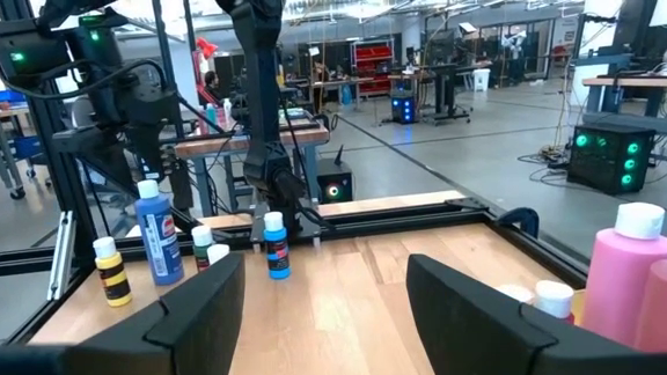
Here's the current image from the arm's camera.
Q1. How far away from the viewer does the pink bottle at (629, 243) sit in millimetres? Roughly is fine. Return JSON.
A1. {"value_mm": 299}

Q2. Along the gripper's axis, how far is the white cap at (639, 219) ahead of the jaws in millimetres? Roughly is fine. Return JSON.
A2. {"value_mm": 178}

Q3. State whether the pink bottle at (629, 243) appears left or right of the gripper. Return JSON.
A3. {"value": "right"}

